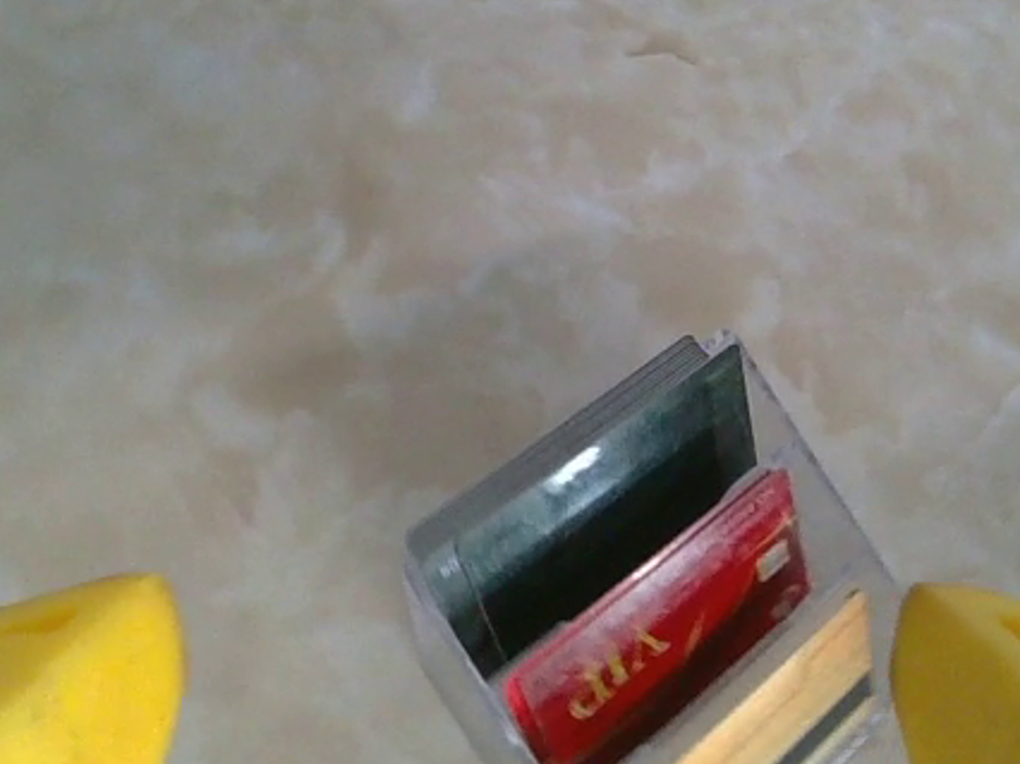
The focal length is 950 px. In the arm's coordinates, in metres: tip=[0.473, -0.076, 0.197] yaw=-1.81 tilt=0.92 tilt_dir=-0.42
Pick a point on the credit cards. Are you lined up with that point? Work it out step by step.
Credit cards: at (662, 626)
Spot straight below the gripper: (380, 689)
Error right in the picture ≈ 0.061 m
Error up in the picture ≈ 0.014 m
Picture right, in the arm's axes = (cos(yaw), sin(yaw)) = (cos(-1.81), sin(-1.81)) = (-0.237, -0.972)
Picture up, in the arm's axes = (-sin(yaw), cos(yaw)) = (0.972, -0.237)
Move = error right * picture right + error up * picture up = 0.061 * (-0.237, -0.972) + 0.014 * (0.972, -0.237) = (-0.001, -0.063) m
Goal = tip + move = (0.473, -0.076) + (-0.001, -0.063) = (0.472, -0.139) m
Length of the move = sqrt((-0.001)^2 + (-0.063)^2) = 0.063 m
Lined up (within 0.02 m)? 0.063 >= 0.02, so no
